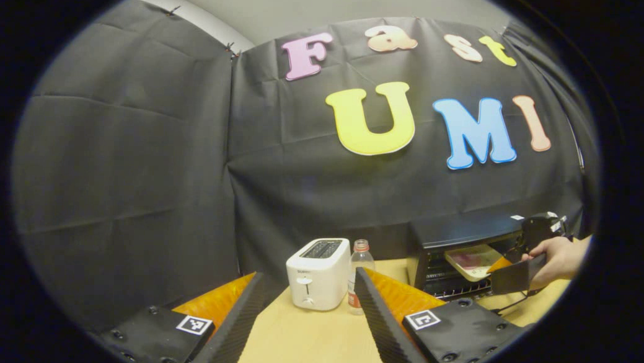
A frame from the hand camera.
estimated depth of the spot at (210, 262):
651 millimetres
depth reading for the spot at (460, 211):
616 millimetres
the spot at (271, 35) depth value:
2040 millimetres
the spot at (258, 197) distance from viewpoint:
857 millimetres
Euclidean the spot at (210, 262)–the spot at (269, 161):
555 millimetres
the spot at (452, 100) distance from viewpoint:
642 millimetres
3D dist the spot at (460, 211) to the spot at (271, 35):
3121 millimetres
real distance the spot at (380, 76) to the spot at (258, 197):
841 millimetres
